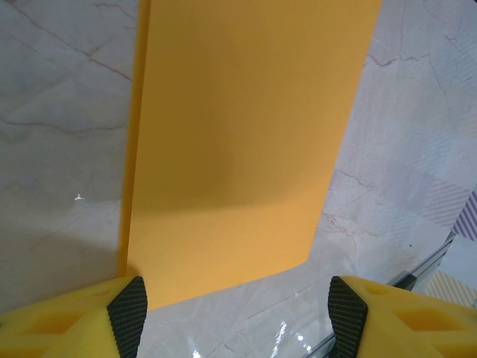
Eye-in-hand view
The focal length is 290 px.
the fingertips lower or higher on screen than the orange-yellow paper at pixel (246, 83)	lower
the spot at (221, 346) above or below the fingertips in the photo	below
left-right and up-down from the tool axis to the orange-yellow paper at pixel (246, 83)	0.3 cm to the right and 5.9 cm up
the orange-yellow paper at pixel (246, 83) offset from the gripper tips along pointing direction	2.9 cm
